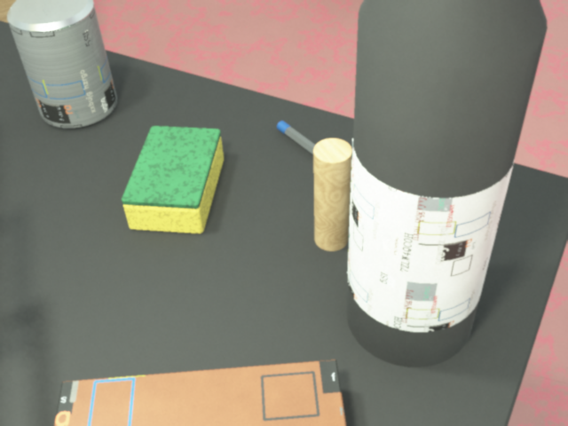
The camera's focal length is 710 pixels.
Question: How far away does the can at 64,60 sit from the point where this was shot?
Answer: About 61.1 cm from the camera.

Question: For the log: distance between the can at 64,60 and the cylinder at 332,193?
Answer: They're about 27.6 cm apart.

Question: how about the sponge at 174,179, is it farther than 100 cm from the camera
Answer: No

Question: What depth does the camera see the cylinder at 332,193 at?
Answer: Close to 50.2 cm.

